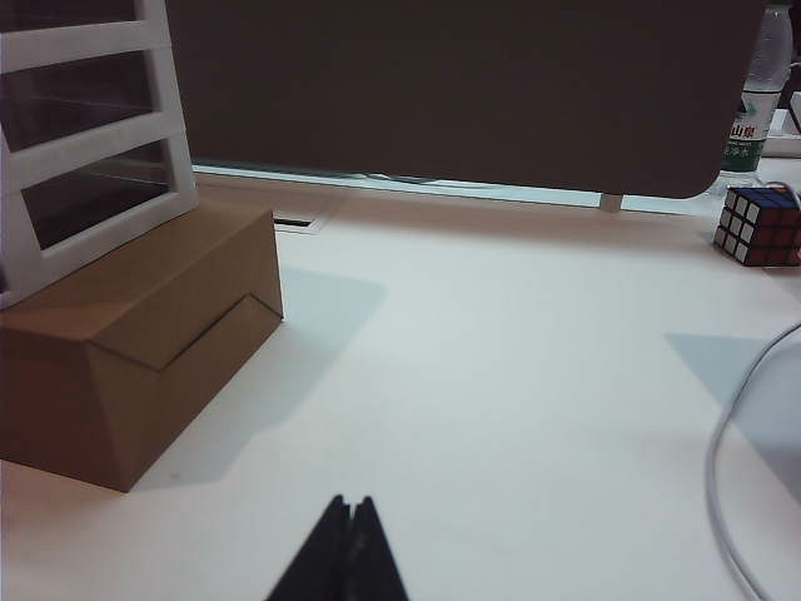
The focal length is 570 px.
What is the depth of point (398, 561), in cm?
26.0
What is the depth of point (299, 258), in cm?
52.9
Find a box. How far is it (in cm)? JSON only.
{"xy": [139, 344], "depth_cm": 27.4}
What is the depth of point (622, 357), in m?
0.405
